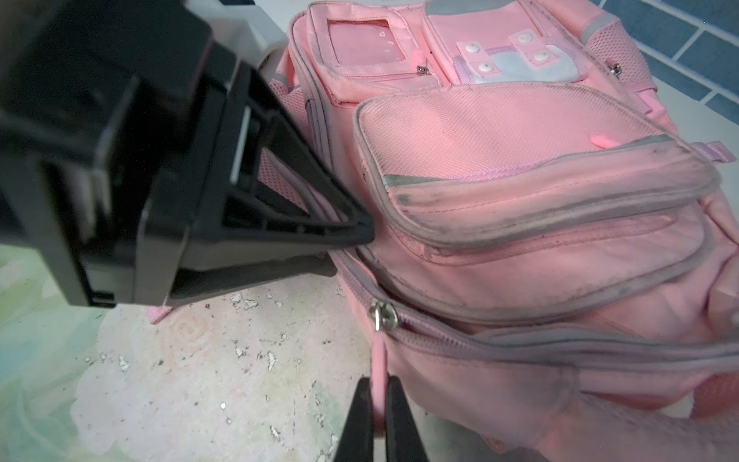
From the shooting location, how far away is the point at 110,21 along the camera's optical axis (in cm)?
6.5

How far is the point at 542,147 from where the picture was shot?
16.2 centimetres

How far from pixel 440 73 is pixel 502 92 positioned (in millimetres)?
66

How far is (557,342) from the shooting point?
0.11 metres

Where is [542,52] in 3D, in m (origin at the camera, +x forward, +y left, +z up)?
(0.247, -0.159, 0.169)

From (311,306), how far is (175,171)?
13.0 cm

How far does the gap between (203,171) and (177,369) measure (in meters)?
0.15

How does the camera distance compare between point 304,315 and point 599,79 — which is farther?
point 599,79

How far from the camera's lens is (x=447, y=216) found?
0.14 metres

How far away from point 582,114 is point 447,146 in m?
0.11

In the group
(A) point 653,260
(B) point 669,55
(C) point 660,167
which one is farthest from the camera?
(B) point 669,55

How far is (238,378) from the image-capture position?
0.543ft

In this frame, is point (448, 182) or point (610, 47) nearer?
point (448, 182)

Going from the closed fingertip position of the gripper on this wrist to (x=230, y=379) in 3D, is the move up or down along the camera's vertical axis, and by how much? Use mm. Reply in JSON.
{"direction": "down", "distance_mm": 32}

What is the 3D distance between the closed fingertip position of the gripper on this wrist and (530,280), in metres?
0.09

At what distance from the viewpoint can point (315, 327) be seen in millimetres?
182

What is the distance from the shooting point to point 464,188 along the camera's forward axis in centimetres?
14.1

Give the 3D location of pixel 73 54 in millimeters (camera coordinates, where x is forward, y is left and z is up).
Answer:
(60, 69, 40)

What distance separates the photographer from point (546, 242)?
0.433 feet

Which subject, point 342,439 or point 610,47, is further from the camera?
point 610,47

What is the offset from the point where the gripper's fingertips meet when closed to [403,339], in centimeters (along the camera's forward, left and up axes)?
(1.4, -1.3, 1.2)

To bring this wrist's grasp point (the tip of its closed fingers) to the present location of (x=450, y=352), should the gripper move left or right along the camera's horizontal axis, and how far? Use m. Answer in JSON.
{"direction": "right", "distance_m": 0.032}

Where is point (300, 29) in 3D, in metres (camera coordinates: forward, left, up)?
(0.257, 0.074, 0.197)

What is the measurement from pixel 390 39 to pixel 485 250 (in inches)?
9.62

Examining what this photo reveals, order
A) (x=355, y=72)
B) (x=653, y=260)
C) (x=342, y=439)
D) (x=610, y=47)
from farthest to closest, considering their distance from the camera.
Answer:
(x=610, y=47) → (x=355, y=72) → (x=653, y=260) → (x=342, y=439)

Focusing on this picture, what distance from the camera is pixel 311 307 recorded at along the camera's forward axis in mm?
188

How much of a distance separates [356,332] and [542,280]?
0.12 metres
